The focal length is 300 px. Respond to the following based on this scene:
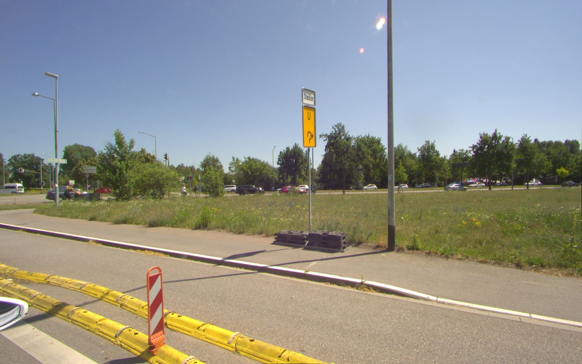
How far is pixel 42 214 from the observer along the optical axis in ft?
52.0

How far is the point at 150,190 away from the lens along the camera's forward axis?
1006 inches

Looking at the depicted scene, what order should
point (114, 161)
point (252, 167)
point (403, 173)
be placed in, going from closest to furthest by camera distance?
1. point (114, 161)
2. point (403, 173)
3. point (252, 167)

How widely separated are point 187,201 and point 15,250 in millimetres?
14694

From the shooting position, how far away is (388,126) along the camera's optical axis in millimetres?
6380

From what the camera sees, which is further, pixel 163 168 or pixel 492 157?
pixel 492 157

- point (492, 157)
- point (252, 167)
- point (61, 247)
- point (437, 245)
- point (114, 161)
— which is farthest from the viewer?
point (252, 167)

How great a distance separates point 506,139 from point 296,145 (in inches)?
1594

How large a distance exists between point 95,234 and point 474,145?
62.1 metres

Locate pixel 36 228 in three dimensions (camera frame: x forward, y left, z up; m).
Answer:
(10.97, 9.40, -1.45)

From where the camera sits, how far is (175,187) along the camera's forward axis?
2713cm

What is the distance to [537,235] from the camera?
693cm

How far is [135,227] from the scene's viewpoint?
34.6 feet

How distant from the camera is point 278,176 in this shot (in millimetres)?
75569

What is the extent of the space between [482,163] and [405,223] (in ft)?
176

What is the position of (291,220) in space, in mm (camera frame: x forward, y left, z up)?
(10221, 9, -1097)

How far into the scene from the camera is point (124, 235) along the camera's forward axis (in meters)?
9.03

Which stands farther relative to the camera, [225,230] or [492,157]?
[492,157]

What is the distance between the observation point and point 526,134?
56814 millimetres

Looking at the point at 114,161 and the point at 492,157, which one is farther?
the point at 492,157

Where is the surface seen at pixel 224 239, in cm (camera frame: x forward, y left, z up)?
(809, 183, -136)

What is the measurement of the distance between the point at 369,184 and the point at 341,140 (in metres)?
34.3

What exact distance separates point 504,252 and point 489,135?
5901 centimetres
